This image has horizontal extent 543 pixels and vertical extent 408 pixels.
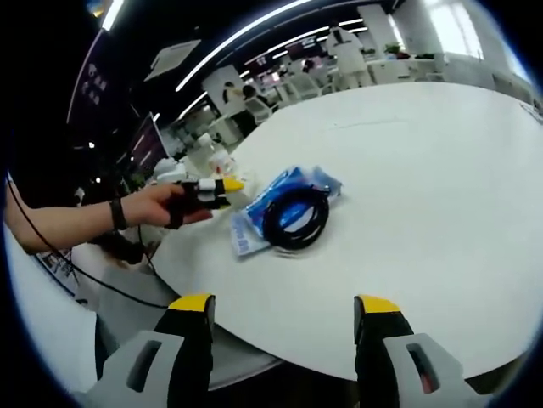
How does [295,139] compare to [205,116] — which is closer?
[295,139]

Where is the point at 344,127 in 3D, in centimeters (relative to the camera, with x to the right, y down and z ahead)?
(20.0, -25.9, 47.9)

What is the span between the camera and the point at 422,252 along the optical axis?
16.3cm

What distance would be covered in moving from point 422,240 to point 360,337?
174mm

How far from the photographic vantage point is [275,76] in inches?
108.83

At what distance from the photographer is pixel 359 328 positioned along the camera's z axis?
0.076 m

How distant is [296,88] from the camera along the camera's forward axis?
241.1 centimetres

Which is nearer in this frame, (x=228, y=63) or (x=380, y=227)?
(x=380, y=227)

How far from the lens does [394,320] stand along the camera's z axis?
67mm

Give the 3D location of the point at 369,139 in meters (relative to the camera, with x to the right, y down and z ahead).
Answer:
(0.220, -0.176, 0.373)

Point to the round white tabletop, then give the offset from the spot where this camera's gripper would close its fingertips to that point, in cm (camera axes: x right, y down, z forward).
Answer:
(424,195), offset (21.0, -8.0, 8.0)

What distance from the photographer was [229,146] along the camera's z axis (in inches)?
148.85

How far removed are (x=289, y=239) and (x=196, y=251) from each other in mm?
250

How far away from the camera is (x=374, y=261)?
19.2cm

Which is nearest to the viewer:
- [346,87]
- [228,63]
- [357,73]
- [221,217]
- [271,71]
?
[221,217]

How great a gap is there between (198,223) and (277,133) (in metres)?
0.485

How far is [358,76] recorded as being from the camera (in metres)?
1.926

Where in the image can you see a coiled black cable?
(295,217)

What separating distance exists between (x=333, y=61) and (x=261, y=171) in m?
3.080
